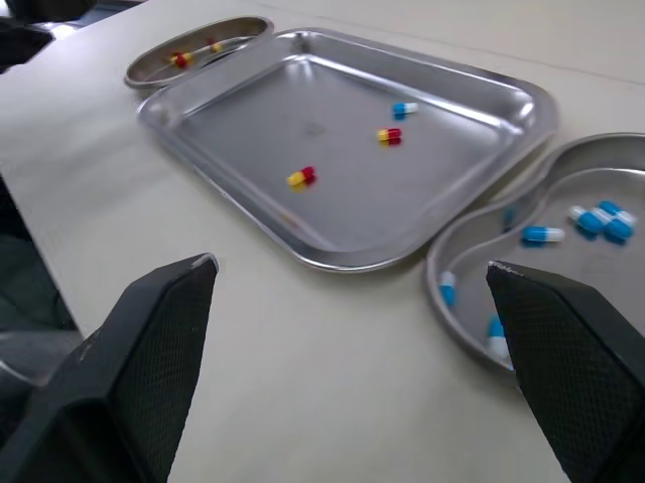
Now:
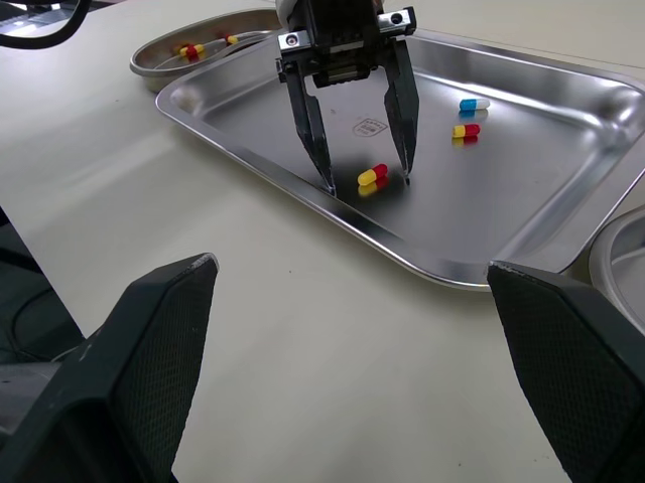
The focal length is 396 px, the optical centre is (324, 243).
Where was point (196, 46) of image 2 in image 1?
[184, 55]
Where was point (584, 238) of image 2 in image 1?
[432, 229]
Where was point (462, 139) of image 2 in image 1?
[386, 141]
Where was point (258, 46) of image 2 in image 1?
[229, 58]
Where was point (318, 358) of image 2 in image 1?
[230, 322]
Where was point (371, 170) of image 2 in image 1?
[299, 172]
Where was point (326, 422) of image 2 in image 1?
[225, 367]
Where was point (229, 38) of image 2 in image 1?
[214, 46]
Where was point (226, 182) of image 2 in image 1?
[188, 183]
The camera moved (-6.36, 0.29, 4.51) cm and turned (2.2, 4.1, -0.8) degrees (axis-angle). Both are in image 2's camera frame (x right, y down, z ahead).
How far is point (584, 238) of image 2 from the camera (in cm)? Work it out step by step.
Same point in image 1: (432, 229)
Lens distortion: small
Without the rotation = (432, 229) rotated by (-2.2, -4.1, 0.8) degrees = (402, 246)
Disparity in x = 402 - 584 = -182 px
Pixels from centre = 402 - 324 = 78 px
Depth = (focal length * move right - pixels from centre * move ahead) / disparity = (396 * (-6.36) - 78 * 4.51) / (-182) = (-2518.56 - 351.78) / (-182) = -2870.34 / (-182) = 15.8 cm
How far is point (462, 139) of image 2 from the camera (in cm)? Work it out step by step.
Same point in image 1: (386, 141)
Lens distortion: small
Without the rotation = (386, 141) rotated by (-2.2, -4.1, 0.8) degrees = (358, 159)
Disparity in x = 358 - 462 = -104 px
Pixels from centre = 358 - 324 = 34 px
Depth = (focal length * move right - pixels from centre * move ahead) / disparity = (396 * (-6.36) - 34 * 4.51) / (-104) = (-2518.56 - 153.34) / (-104) = -2671.9 / (-104) = 25.7 cm
